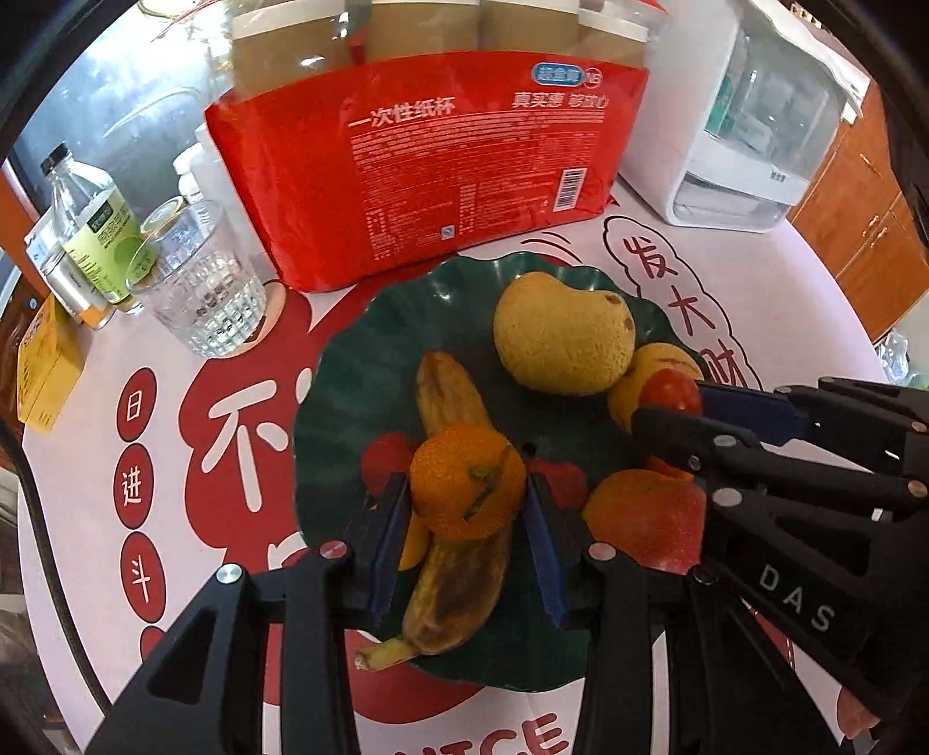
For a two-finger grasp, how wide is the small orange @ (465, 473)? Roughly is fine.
Looks like 36 mm.
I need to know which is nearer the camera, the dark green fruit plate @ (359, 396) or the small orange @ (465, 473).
Closer: the small orange
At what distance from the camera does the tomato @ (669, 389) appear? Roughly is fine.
That's 119 mm.
